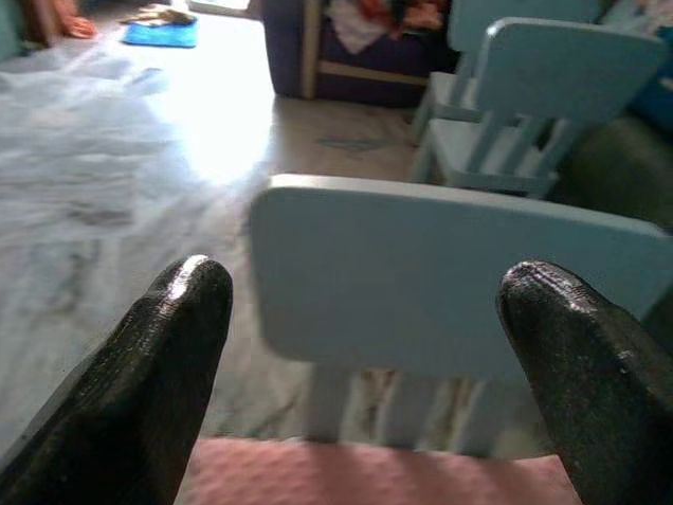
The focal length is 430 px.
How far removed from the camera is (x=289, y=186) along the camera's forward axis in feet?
1.106

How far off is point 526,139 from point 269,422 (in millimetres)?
839

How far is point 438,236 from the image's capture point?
353mm

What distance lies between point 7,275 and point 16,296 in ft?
0.242

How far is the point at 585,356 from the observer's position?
0.072 metres

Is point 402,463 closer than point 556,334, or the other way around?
point 556,334

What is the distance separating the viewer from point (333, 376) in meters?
0.451

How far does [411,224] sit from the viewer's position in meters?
0.348

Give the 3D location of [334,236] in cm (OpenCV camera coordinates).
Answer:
(-0.1, -1.3, 35.3)

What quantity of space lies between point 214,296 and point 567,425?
72mm

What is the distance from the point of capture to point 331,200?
0.339 metres

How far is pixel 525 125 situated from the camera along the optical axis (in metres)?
0.964

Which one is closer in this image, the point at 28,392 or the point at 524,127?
the point at 28,392

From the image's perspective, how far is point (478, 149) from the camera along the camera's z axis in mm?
1003

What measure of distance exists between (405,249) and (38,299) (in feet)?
3.136

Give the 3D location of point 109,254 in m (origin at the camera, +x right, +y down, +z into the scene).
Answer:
(-0.574, 0.006, 1.082)

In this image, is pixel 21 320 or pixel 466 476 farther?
pixel 21 320
